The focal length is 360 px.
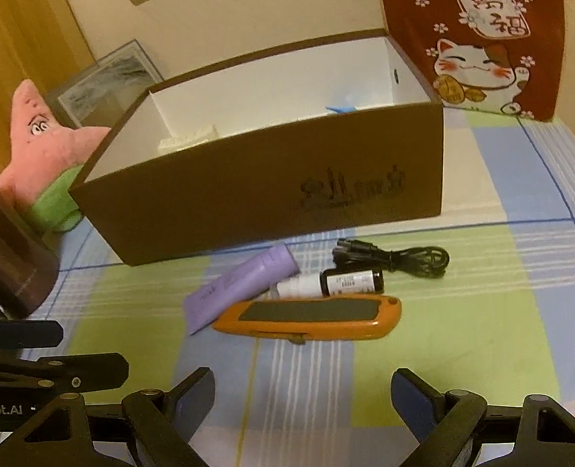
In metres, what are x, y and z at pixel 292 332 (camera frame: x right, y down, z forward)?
(0.004, 0.074, 0.266)

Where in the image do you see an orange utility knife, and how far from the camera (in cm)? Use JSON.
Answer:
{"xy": [309, 320], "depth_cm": 26.3}

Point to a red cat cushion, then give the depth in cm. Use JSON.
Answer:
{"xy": [476, 36], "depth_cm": 36.7}

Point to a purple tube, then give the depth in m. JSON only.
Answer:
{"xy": [241, 283], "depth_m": 0.306}

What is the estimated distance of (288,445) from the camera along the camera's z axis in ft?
0.704

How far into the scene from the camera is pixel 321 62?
45.7 cm

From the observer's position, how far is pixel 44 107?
1.553 feet

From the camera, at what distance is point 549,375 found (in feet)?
0.632

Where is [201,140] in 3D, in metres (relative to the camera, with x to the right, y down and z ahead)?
(-0.113, -0.126, 0.471)

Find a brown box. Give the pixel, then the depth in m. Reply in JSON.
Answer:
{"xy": [255, 193], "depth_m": 0.315}

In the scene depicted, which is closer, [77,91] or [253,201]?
[253,201]

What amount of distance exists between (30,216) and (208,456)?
42.5 cm

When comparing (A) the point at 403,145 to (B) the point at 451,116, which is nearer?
(A) the point at 403,145

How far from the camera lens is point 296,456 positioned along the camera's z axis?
0.207m

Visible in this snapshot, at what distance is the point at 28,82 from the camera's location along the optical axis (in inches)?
17.52

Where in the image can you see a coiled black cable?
(398, 256)

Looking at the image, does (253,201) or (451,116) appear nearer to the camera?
(253,201)

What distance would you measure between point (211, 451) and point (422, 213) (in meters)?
0.268

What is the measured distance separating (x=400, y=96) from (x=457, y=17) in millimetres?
135

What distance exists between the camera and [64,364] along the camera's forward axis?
5.52 inches

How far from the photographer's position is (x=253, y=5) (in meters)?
0.595

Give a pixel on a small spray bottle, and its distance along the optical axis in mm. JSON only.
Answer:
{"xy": [334, 284], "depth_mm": 279}

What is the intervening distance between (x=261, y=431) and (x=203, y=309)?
0.120 meters
